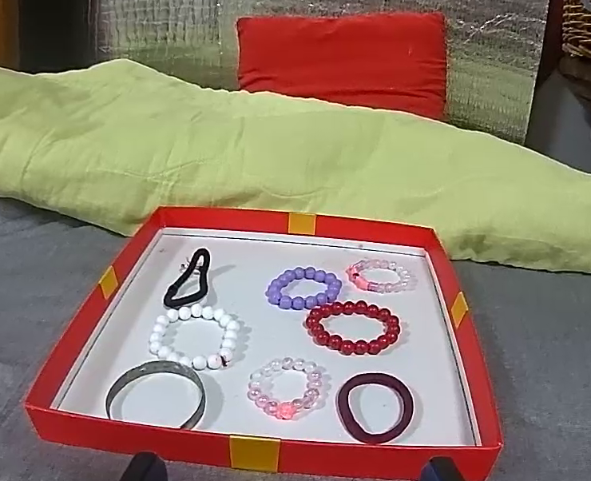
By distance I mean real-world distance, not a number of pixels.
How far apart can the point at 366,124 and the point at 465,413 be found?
0.367 meters

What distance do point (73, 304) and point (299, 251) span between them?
0.203 metres

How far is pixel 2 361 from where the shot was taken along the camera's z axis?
0.993ft

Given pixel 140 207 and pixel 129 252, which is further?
pixel 140 207

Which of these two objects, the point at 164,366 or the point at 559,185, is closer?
the point at 164,366

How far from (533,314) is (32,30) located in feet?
3.464

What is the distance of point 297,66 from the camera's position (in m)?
0.922

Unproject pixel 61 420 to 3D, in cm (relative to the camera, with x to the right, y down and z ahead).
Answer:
(-13.0, 9.4, 23.4)

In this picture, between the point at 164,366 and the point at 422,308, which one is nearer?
the point at 164,366

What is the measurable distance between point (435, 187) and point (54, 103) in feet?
1.496

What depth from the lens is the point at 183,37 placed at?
1.001 metres

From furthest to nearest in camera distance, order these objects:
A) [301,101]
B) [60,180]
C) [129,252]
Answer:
1. [301,101]
2. [60,180]
3. [129,252]

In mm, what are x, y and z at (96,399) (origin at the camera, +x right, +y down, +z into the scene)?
(-125, 95, 275)

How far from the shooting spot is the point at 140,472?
0.313 ft

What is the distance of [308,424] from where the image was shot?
26.5 cm

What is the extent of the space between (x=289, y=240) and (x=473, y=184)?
195 mm

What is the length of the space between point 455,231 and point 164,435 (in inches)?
13.19

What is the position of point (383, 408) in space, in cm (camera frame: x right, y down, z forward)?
(5.3, 9.9, 27.7)

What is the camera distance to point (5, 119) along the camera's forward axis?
18.23 inches

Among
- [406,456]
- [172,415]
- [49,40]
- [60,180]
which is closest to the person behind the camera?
[406,456]

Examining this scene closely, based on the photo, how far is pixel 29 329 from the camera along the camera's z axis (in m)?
0.338

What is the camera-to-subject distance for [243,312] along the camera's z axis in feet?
1.177

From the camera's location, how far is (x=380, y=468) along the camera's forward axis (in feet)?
0.757
